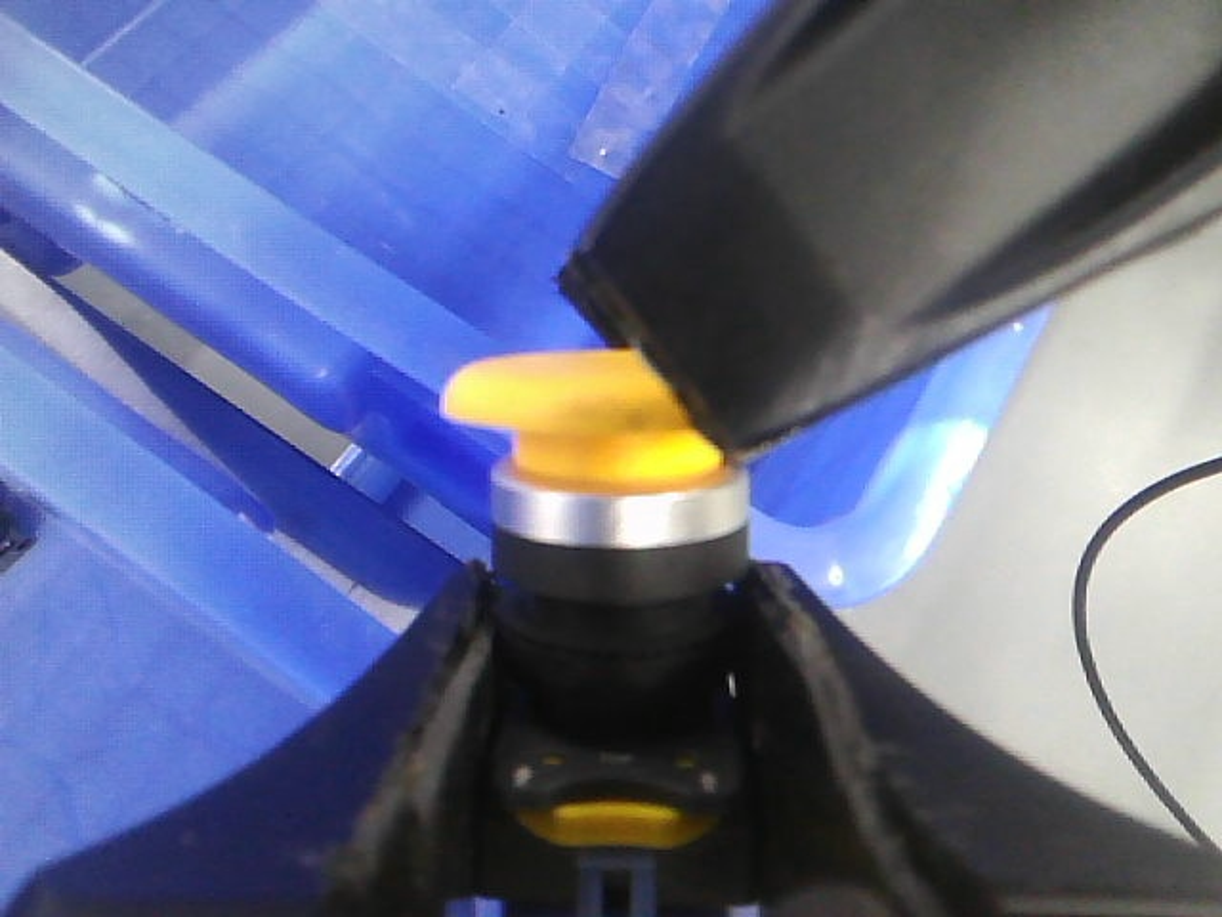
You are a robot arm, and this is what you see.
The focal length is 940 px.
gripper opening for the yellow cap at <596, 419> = 0.015 meters
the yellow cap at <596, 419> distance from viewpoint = 0.098 meters
